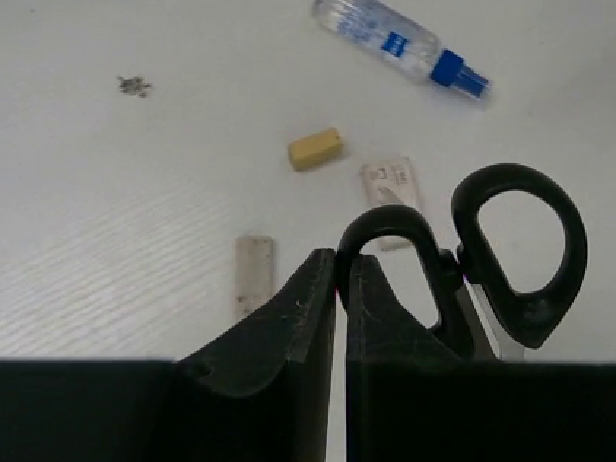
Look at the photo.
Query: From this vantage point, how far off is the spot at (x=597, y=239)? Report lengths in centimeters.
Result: The distance between the lens and the spot at (x=597, y=239) is 36.8 centimeters.
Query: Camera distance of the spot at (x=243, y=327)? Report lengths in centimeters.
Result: Along the camera's viewing axis, the spot at (x=243, y=327) is 9.7 centimeters out.
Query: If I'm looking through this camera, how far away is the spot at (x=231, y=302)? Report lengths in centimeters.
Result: The spot at (x=231, y=302) is at a depth of 35.2 centimeters.
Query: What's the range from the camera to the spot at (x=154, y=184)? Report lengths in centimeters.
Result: From where the picture was taken, the spot at (x=154, y=184) is about 36.5 centimeters away.
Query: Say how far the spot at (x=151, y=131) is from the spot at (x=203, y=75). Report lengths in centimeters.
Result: The direct distance between the spot at (x=151, y=131) and the spot at (x=203, y=75) works out to 5.1 centimeters.
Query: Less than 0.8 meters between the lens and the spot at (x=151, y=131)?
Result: Yes
